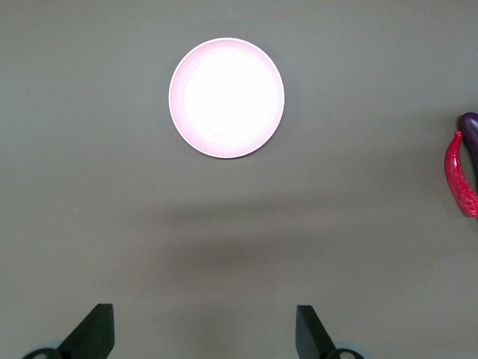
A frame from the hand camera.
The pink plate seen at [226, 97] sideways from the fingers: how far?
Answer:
It comes to 1.1 centimetres right.
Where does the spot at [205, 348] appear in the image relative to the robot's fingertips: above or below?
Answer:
The spot at [205, 348] appears below the robot's fingertips in the image.
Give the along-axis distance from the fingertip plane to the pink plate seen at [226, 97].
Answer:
It's 39.5 centimetres.
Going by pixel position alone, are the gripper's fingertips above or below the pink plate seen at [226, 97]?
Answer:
The gripper's fingertips appear below the pink plate seen at [226, 97] in the image.
